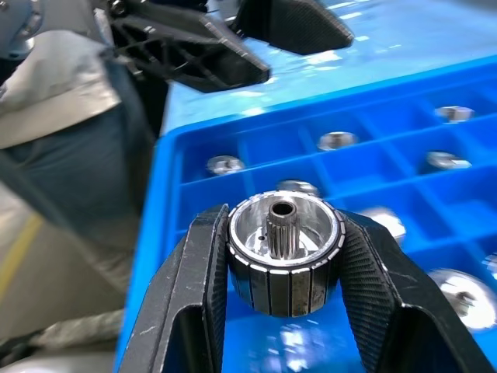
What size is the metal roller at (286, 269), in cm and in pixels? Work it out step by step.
Real size ≈ 3.6 cm
Edges: (286, 191), (286, 316)
Size in pixels = 316 - 191 = 125 px
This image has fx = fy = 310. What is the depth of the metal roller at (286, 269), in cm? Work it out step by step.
Distance = focal length · real size / size in pixels = 310 · 3.6 / 125 = 8.9 cm
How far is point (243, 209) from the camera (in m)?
0.092
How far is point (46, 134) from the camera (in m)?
0.502
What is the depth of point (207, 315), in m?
0.061
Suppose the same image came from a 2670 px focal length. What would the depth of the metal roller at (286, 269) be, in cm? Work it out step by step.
Distance = focal length · real size / size in pixels = 2670 · 3.6 / 125 = 76.9 cm
